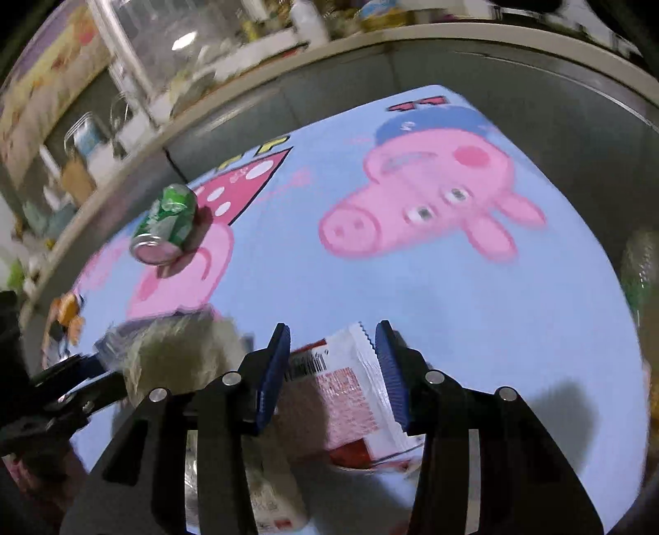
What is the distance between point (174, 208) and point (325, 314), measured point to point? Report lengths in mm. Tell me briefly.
Around 207 millimeters.
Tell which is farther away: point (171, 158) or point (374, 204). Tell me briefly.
Point (171, 158), by depth.
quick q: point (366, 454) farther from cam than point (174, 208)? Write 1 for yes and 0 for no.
0
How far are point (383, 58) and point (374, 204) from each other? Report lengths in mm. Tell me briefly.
I get 756 millimeters.
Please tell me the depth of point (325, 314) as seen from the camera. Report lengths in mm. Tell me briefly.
The camera is 147 millimeters from point (325, 314).
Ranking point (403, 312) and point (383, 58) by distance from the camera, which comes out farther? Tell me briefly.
point (383, 58)
